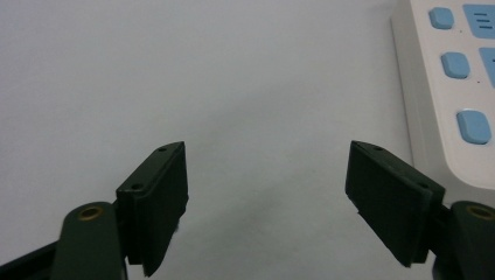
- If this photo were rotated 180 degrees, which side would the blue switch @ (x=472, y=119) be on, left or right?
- left
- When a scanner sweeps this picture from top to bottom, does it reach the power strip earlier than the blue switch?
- yes
